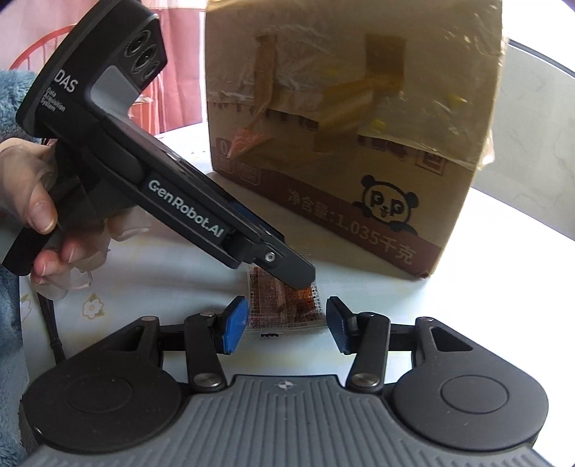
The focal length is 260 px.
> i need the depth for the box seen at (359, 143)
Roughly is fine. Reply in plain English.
18cm.
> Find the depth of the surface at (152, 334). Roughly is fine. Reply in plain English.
7cm from the camera.
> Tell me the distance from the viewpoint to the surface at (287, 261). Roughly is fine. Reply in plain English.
The depth is 15cm.
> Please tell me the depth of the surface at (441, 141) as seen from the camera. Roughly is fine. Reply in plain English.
It's 13cm away.
